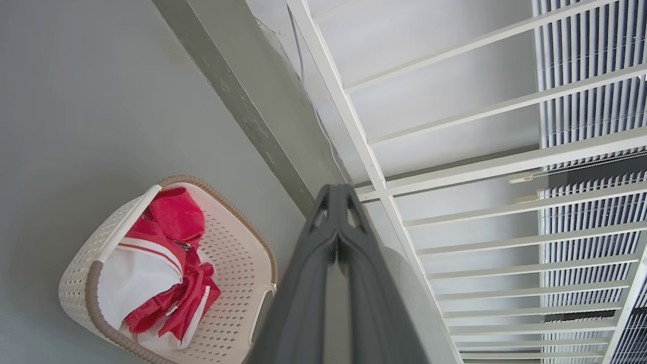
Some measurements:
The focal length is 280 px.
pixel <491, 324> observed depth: 131.7 cm
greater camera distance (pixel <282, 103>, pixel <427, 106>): Pixel <427, 106>
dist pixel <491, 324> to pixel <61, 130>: 168.7 cm
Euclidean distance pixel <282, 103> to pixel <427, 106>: 53.3 cm
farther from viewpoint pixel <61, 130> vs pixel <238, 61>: Pixel <238, 61>
